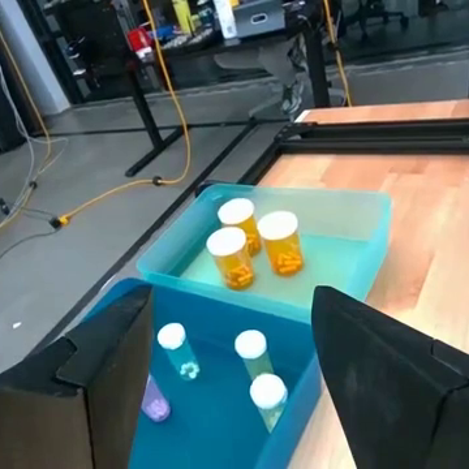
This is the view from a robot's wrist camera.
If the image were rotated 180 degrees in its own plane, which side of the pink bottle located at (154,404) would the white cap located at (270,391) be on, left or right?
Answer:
left
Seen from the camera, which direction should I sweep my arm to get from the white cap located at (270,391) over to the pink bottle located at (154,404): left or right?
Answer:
left
